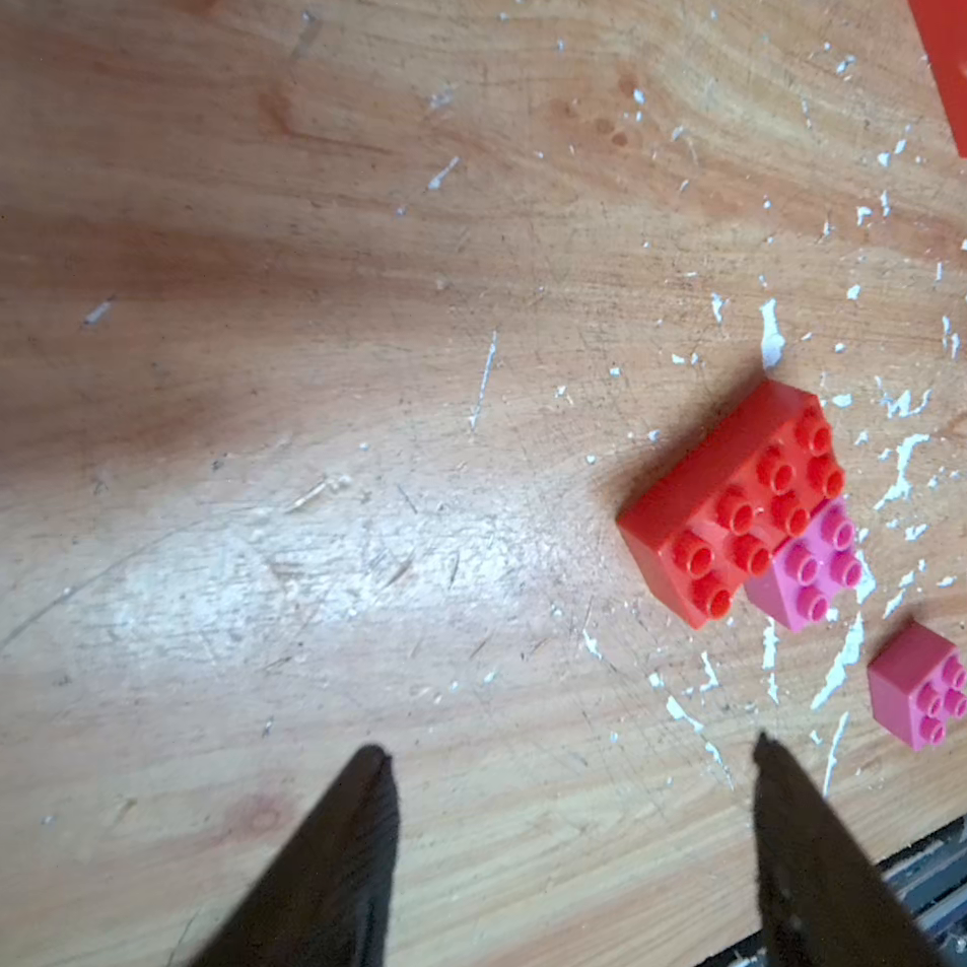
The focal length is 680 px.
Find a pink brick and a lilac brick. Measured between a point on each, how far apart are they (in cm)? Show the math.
Pink brick: pixel (920, 678), depth ~ 26.5 cm
Lilac brick: pixel (812, 568), depth ~ 20.1 cm
Difference in the image plane ~ 8.6 cm
Depth difference = 26.5 - 20.1 = 6.4 cm
Total distance = sqrt(difference in the image plane**2 + depth difference**2) = sqrt(8.6**2 + 6.4**2) = 10.7 cm
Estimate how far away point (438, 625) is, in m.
0.17
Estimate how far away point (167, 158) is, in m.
0.12
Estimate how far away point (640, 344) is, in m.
0.18
